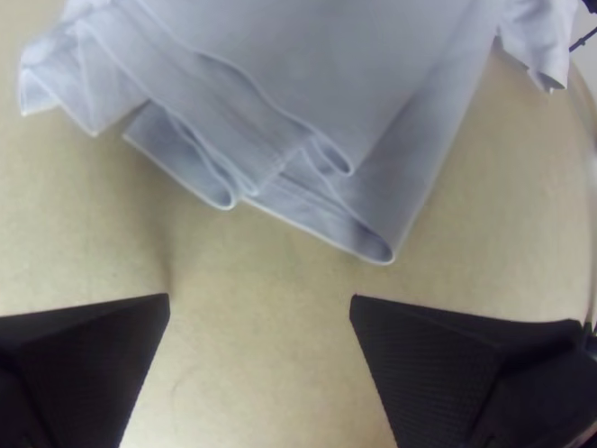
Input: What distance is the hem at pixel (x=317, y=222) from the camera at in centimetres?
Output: 14.0 centimetres
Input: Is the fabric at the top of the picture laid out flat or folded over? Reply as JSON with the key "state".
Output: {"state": "folded over"}
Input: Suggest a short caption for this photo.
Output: Gripper approaching folded cloth
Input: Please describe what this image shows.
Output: Two dark gripper fingers reach in from the bottom corners over a tan surface, with a pale bluish-grey cloth lying in folds at the top.
